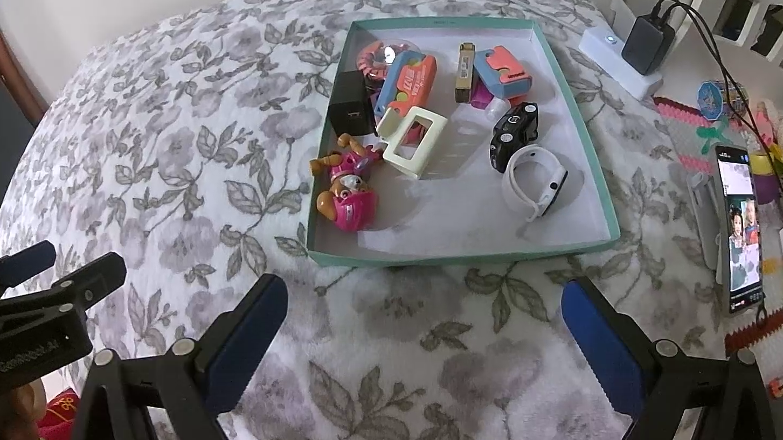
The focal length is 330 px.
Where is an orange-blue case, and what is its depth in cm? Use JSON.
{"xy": [408, 83], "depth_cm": 28.0}
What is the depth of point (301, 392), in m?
0.18
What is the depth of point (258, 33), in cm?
41.1
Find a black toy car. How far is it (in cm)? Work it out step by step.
Location: (514, 134)
Edges: (499, 120), (525, 146)
Size in the image = √((525 − 499)² + (146 − 120)²) = 37 px
Real size ≈ 3.2 cm
Distance = focal length × real size / size in the image = 330 × 3.2 / 37 = 28.5 cm
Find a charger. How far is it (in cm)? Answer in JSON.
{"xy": [646, 46], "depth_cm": 28.8}
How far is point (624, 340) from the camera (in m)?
0.07
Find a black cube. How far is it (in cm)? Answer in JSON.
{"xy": [352, 111], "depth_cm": 27.8}
